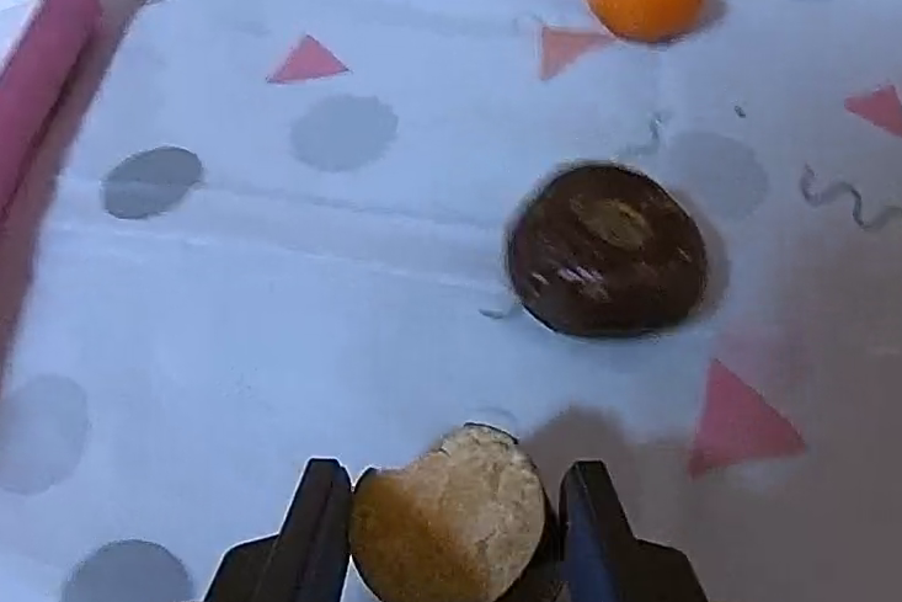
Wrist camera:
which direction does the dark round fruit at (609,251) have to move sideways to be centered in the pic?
left
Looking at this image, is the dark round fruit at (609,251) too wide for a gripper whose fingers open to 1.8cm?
yes
